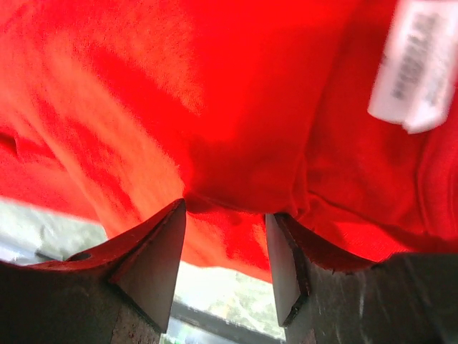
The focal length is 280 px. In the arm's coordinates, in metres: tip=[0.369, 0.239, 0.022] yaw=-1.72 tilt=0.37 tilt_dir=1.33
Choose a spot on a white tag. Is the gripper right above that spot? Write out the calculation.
White tag: pixel (420, 25)
Where the gripper would land: (224, 205)
Gap right in the image ≈ 0.055 m
Gap up in the image ≈ 0.094 m
Image right, in the arm's axes = (cos(yaw), sin(yaw)) = (cos(-1.72), sin(-1.72)) = (-0.149, -0.989)
Image up, in the arm's axes = (-sin(yaw), cos(yaw)) = (0.989, -0.149)
Move = gap right * image right + gap up * image up = 0.055 * (-0.149, -0.989) + 0.094 * (0.989, -0.149) = (0.085, -0.068) m
Goal = tip + move = (0.369, 0.239) + (0.085, -0.068) = (0.454, 0.171) m
Length of the move = sqrt(0.085^2 + (-0.068)^2) = 0.109 m
Lined up (within 0.02 m)? 0.109 >= 0.02, so no
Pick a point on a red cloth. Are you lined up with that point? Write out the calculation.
Red cloth: pixel (140, 104)
Where the gripper would land: (224, 205)
Gap right in the image ≈ -0.047 m
Gap up in the image ≈ 0.044 m
Image right, in the arm's axes = (cos(yaw), sin(yaw)) = (cos(-1.72), sin(-1.72)) = (-0.149, -0.989)
Image up, in the arm's axes = (-sin(yaw), cos(yaw)) = (0.989, -0.149)
Move = gap right * image right + gap up * image up = -0.047 * (-0.149, -0.989) + 0.044 * (0.989, -0.149) = (0.051, 0.040) m
Goal = tip + move = (0.369, 0.239) + (0.051, 0.040) = (0.420, 0.279) m
Length of the move = sqrt(0.051^2 + 0.040^2) = 0.065 m
Lined up (within 0.02 m)? 0.065 >= 0.02, so no
